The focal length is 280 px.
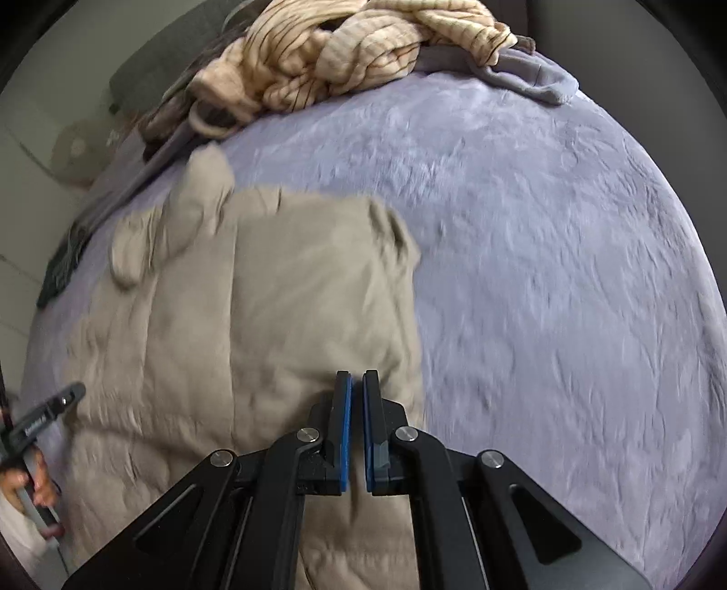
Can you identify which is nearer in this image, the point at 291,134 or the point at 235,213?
the point at 235,213

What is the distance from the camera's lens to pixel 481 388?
0.421 feet

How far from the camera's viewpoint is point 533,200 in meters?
0.159

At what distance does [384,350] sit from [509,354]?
6.7 cm

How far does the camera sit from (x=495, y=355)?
13.2cm

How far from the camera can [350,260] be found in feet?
0.500

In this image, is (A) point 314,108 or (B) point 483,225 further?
(A) point 314,108

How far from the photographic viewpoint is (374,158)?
0.226 metres

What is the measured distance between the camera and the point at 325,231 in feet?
0.538

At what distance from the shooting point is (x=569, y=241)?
0.457 feet

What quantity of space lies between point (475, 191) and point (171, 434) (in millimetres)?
271

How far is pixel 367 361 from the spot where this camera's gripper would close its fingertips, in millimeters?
12

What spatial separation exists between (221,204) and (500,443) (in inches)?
10.75

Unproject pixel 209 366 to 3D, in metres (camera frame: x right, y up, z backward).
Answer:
(-0.090, -0.036, -0.151)

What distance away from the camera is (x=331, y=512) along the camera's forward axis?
0.351 ft

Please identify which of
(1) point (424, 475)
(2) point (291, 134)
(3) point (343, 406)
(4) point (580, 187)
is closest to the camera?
(1) point (424, 475)

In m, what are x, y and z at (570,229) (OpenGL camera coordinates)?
(0.145, 0.053, -0.141)

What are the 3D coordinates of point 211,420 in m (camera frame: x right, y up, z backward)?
(-0.084, -0.065, -0.136)

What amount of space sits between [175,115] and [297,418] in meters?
0.566

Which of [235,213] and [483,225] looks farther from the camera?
[235,213]

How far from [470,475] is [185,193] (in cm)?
29.8

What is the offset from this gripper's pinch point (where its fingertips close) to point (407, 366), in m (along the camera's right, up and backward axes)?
(0.024, 0.008, -0.002)

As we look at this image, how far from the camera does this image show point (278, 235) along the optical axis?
6.83 inches

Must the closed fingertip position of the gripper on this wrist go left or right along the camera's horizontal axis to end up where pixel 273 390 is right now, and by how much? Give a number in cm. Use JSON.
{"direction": "left", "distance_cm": 4.4}

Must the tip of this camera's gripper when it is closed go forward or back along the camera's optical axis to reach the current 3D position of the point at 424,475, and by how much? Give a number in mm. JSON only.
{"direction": "back", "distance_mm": 69}

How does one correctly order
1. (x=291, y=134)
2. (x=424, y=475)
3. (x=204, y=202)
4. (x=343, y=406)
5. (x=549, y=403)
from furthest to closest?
(x=291, y=134), (x=204, y=202), (x=549, y=403), (x=343, y=406), (x=424, y=475)

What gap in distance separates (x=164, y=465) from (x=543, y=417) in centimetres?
23.4
